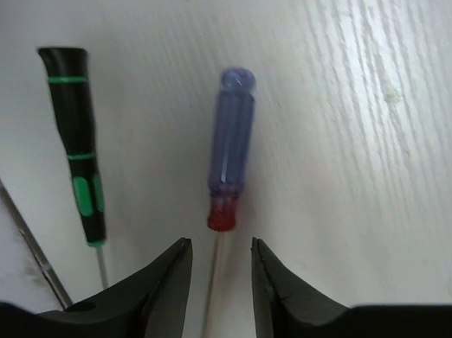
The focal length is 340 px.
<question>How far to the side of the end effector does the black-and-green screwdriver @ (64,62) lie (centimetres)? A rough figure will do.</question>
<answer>7 cm left</answer>
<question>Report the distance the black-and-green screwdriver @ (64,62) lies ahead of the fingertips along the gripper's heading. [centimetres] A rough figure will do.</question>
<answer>6 cm</answer>
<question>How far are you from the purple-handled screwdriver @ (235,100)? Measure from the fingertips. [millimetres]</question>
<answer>63 mm</answer>
